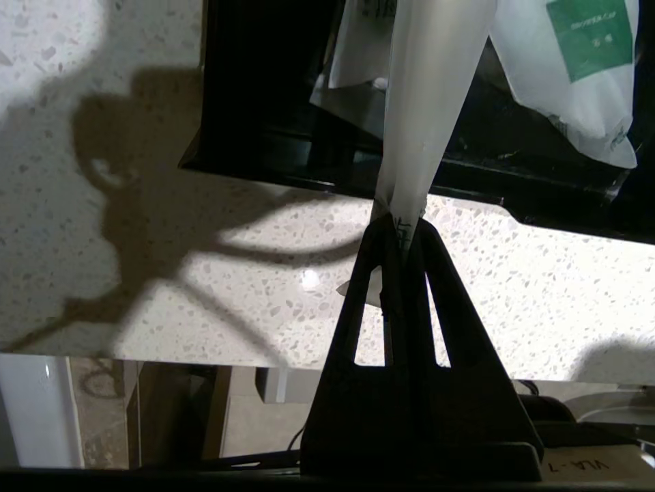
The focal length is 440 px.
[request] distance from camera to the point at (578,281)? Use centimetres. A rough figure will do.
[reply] ~25 cm
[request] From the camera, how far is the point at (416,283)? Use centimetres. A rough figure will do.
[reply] ~11 cm
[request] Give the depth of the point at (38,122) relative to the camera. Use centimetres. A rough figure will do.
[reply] ~19 cm
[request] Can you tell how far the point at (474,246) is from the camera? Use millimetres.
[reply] ~238 mm
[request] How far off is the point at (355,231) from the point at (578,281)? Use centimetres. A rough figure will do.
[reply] ~14 cm
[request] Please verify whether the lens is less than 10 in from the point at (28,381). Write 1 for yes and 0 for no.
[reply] 0
